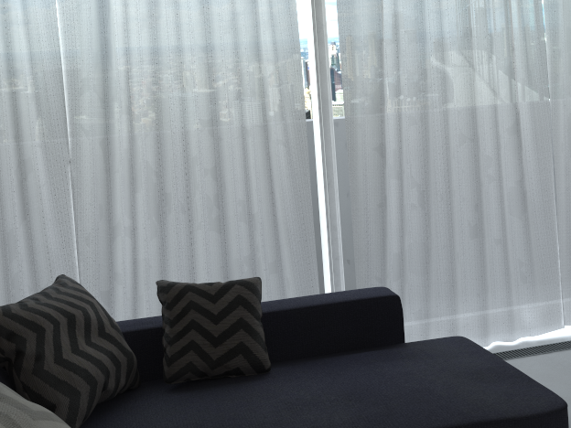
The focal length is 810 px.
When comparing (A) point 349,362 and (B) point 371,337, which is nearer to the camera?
(A) point 349,362

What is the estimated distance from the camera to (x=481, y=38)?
4.01 m

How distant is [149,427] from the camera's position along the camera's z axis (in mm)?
2673

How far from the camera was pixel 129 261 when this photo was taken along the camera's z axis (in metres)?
3.78

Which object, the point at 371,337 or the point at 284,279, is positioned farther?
the point at 284,279

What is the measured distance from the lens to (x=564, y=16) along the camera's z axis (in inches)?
162

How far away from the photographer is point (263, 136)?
12.5ft

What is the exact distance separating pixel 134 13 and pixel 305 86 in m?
0.90

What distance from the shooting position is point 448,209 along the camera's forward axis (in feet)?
13.3

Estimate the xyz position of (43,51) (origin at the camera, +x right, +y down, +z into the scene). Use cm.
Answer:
(-108, -72, 358)

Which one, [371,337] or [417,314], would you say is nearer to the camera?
[371,337]

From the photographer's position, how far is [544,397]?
277 cm

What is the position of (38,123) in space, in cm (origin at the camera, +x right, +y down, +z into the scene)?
(-109, -40, 359)

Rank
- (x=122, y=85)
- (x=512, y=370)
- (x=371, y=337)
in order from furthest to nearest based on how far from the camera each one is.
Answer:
(x=122, y=85), (x=371, y=337), (x=512, y=370)

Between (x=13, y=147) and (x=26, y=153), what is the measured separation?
66mm

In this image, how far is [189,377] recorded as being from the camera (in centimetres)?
304

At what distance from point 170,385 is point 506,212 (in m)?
1.99

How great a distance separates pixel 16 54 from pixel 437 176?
208cm

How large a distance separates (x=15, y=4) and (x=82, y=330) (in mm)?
1574

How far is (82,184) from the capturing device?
369 centimetres

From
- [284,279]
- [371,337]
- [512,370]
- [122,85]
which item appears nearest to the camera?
[512,370]

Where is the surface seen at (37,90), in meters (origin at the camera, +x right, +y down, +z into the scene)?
(-1.10, -0.55, 3.57)

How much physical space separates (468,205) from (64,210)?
1960 mm
